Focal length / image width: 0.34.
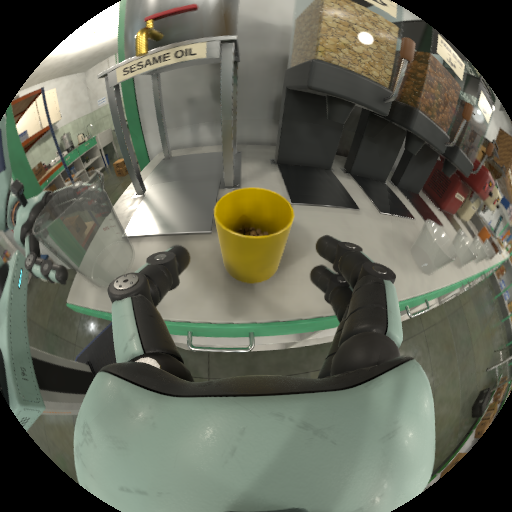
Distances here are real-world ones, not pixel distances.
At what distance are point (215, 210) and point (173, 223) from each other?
147 mm

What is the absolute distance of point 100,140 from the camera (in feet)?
6.644

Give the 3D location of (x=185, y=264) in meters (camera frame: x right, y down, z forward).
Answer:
(-0.060, 0.007, 0.140)

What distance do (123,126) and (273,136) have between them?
0.489 metres

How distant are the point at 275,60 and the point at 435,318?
225.9cm

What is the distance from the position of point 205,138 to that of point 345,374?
2.262ft

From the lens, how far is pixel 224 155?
11.54 inches

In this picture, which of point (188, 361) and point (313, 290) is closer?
point (313, 290)

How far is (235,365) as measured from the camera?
0.871 meters

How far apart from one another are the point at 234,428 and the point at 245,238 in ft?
0.467

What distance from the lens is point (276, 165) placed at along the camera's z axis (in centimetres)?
44.0

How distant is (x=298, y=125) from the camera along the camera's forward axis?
344mm

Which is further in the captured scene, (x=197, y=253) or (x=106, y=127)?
(x=106, y=127)

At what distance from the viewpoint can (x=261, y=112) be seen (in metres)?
0.447

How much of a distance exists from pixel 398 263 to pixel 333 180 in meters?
0.274

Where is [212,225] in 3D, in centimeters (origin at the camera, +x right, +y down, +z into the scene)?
(-7.2, -5.0, 27.8)

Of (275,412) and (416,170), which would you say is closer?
(275,412)

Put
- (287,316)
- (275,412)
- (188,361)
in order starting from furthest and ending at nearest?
(188,361) → (287,316) → (275,412)

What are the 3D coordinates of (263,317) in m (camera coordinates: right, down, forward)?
(0.009, 0.073, 0.199)

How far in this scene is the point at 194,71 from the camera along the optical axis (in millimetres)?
298

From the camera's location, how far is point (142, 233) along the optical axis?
261mm

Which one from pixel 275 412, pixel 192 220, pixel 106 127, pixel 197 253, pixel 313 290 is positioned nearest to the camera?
pixel 275 412

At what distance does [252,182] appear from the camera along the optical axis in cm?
37.4
